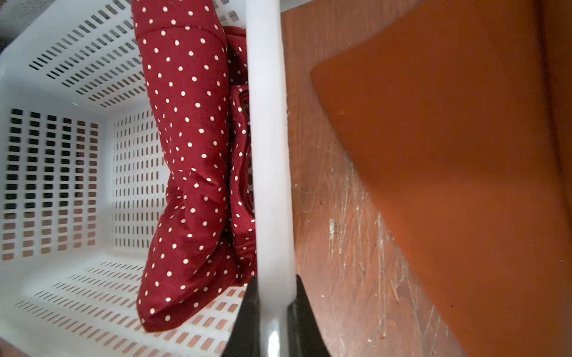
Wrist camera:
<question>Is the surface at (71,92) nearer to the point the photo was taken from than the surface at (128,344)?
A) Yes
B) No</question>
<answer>B</answer>
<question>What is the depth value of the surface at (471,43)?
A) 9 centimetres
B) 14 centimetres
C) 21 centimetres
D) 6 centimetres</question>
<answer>B</answer>
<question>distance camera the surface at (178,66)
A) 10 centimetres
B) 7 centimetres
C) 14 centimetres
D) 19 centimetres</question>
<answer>C</answer>
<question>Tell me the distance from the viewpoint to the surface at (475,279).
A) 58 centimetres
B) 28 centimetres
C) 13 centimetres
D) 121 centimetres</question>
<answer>C</answer>
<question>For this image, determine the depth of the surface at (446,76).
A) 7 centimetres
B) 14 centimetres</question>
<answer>B</answer>
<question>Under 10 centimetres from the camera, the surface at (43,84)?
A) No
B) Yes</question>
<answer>A</answer>
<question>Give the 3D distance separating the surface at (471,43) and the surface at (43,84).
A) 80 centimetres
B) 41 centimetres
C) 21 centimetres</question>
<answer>B</answer>
